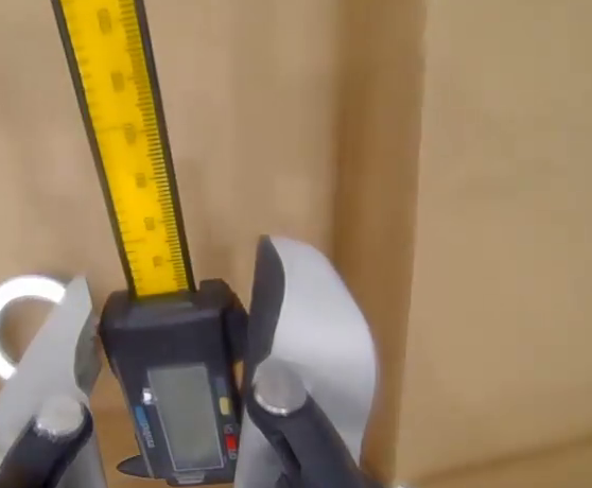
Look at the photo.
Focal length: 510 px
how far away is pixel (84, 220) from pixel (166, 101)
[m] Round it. 0.06 m
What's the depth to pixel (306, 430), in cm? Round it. 8 cm
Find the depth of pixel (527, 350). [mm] 190 mm
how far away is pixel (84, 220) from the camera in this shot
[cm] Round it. 21 cm
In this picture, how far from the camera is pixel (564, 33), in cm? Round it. 17 cm
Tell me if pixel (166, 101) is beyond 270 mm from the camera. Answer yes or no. no
